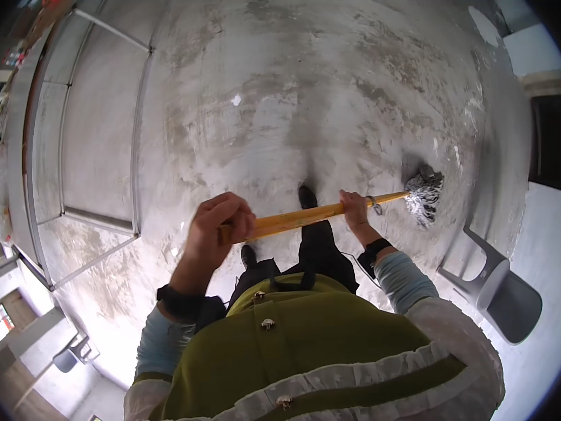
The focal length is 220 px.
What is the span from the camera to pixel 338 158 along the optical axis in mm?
1097

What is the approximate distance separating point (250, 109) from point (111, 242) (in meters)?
1.418

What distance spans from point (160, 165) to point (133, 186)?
0.793 ft

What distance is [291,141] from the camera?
1077 millimetres

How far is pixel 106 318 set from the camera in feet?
5.021

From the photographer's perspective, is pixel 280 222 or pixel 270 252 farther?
pixel 270 252

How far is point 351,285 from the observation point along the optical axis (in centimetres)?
50.2

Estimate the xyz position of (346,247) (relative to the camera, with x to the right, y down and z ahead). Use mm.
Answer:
(367, 204, 1144)

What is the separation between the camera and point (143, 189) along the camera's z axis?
3.800ft

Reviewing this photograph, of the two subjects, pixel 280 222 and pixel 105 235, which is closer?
pixel 280 222

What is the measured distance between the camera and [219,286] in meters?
1.254

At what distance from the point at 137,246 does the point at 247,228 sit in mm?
1399

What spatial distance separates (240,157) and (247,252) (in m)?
0.519

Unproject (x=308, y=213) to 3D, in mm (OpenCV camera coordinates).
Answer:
(51, 5, 391)

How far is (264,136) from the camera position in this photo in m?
1.080

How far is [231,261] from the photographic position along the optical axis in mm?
1265

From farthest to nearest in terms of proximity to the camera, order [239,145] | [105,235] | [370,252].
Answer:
[105,235] → [239,145] → [370,252]

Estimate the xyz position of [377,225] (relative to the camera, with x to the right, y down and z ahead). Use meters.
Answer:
(0.562, 0.083, 1.157)

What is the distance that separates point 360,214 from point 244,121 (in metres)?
0.858

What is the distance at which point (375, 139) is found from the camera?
1063 millimetres

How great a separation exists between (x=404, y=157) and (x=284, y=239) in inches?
33.46

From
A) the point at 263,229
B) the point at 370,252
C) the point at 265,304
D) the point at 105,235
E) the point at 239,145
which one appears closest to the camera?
the point at 265,304
